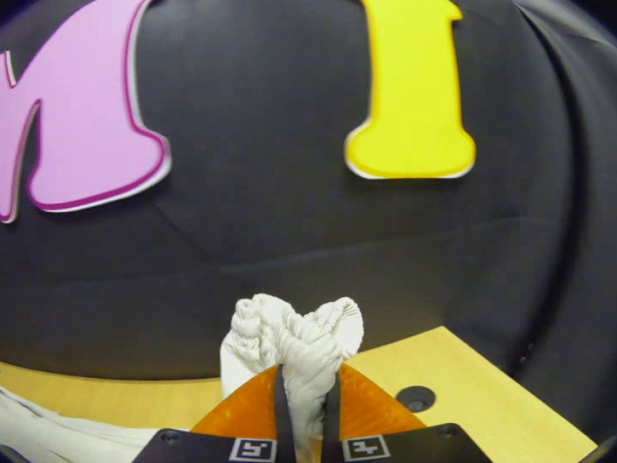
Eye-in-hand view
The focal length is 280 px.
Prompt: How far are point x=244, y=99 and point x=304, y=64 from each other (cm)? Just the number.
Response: 7.4

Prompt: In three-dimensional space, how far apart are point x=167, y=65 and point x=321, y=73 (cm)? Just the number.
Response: 15.5

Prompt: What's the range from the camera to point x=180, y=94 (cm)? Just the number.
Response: 20.9

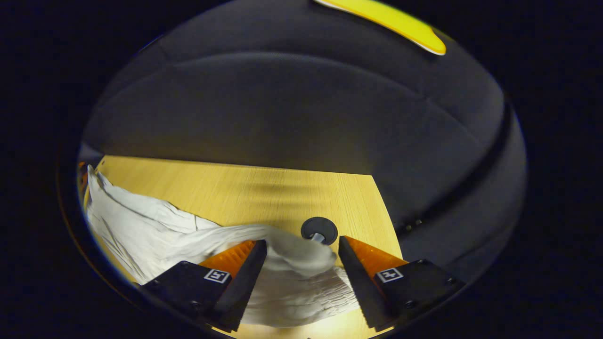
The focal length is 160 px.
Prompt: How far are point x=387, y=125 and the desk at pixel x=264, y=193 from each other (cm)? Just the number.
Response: 25.4

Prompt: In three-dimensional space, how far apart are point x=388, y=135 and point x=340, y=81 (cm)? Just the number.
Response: 13.4

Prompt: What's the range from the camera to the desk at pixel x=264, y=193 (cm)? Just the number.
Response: 27.4

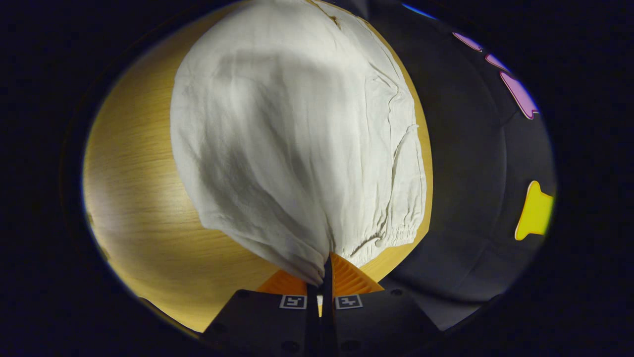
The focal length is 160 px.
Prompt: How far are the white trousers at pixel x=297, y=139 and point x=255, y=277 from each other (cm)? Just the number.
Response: 13.8

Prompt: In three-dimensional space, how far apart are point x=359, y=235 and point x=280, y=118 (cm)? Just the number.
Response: 15.2

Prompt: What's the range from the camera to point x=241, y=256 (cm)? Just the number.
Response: 10.1

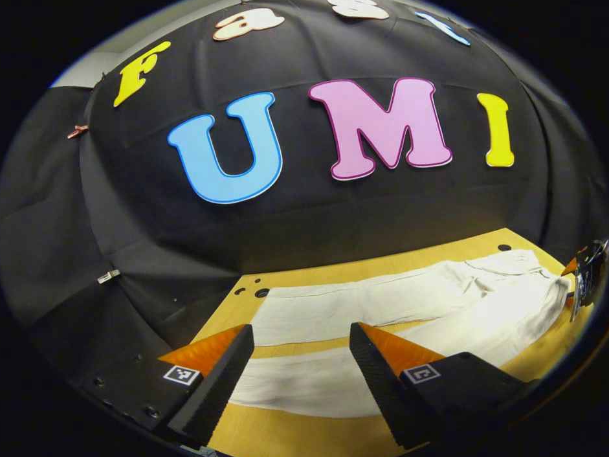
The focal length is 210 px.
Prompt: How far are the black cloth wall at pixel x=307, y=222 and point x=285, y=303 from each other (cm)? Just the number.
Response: 27.2

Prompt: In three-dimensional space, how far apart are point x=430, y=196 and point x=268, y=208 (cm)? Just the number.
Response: 46.1

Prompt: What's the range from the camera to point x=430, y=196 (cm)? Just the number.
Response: 50.4

